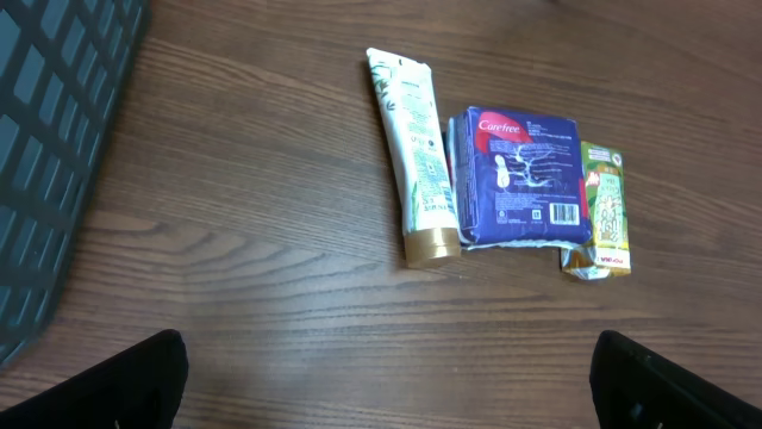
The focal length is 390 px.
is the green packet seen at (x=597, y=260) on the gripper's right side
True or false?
True.

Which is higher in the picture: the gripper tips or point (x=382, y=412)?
The gripper tips.

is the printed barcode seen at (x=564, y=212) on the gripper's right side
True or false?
True.

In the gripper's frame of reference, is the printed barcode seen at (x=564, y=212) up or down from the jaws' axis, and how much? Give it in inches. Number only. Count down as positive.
3.1

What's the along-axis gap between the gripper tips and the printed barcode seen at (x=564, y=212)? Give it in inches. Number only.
9.7

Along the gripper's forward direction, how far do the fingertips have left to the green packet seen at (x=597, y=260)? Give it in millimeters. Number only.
243

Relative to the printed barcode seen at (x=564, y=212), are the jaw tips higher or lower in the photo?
Lower.

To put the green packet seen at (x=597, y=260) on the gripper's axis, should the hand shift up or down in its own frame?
down

